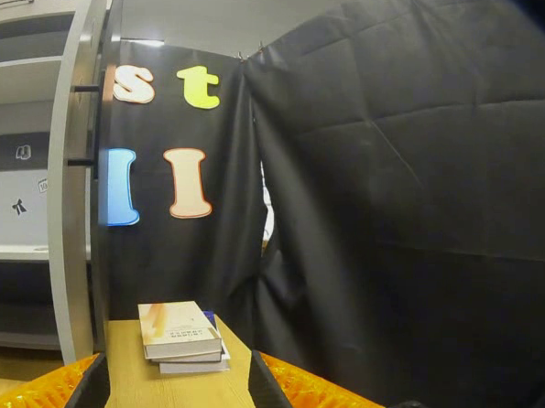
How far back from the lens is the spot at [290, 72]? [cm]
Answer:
103.4cm
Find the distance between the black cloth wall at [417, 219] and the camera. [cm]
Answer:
65.1cm
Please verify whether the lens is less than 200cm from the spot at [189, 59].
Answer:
yes
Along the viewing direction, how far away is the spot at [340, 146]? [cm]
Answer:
84.8cm
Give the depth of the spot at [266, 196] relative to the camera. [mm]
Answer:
1233mm
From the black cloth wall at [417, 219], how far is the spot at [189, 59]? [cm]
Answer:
117.2cm
